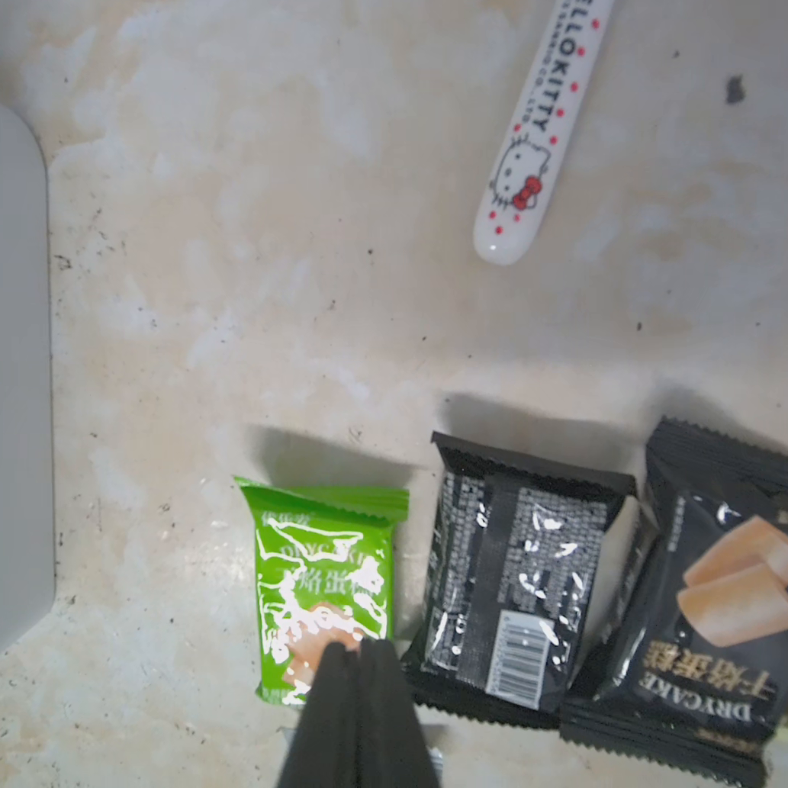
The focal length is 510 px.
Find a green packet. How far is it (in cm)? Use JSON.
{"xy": [326, 529], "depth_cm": 15.1}
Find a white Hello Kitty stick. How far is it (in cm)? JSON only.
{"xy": [529, 160], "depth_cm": 12.3}
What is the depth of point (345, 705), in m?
0.076
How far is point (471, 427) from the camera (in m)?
0.151
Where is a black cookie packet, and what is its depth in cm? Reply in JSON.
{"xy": [686, 687], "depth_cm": 13.3}
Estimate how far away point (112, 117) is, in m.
0.158
